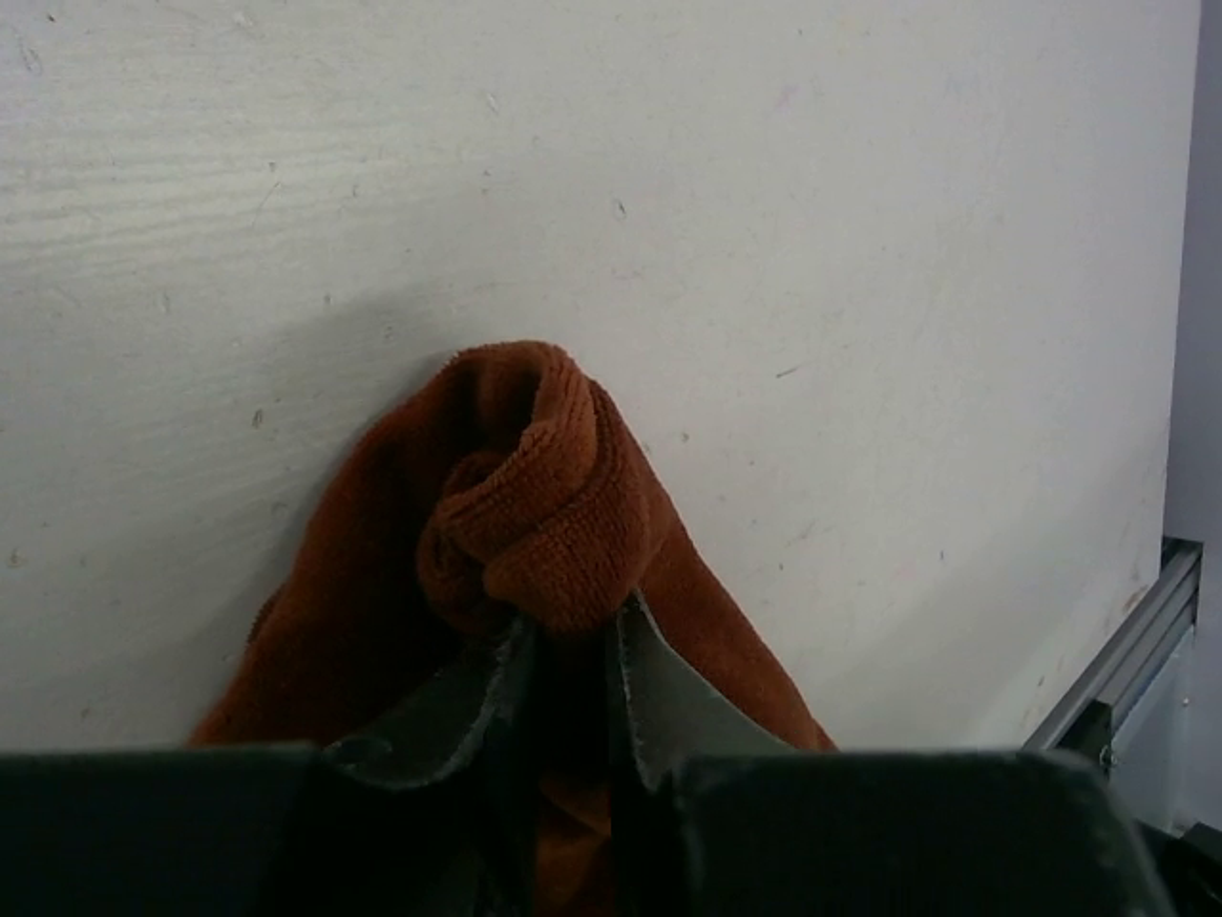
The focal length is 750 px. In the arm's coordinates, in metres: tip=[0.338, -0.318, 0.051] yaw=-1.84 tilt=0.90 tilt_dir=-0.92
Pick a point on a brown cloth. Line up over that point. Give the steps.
Brown cloth: at (503, 495)
Going straight down, the gripper lands at: (485, 542)
Offset right in the picture ≈ -0.023 m, after correcting for the viewing angle (in raw pixels, the point is right of the landing spot)
Offset up in the picture ≈ 0.025 m
Picture right, in the arm's axes = (cos(yaw), sin(yaw)) = (cos(-1.84), sin(-1.84)) = (-0.266, -0.964)
Picture up, in the arm's axes = (-sin(yaw), cos(yaw)) = (0.964, -0.266)
Move = offset right · picture right + offset up · picture up = -0.023 · (-0.266, -0.964) + 0.025 · (0.964, -0.266) = (0.030, 0.016) m
New position = tip + move = (0.338, -0.318) + (0.030, 0.016) = (0.368, -0.302) m
Distance to move = √(0.030² + 0.016²) = 0.034 m
Lined up before moving (within 0.02 m)? 0.034 ≥ 0.02, so no
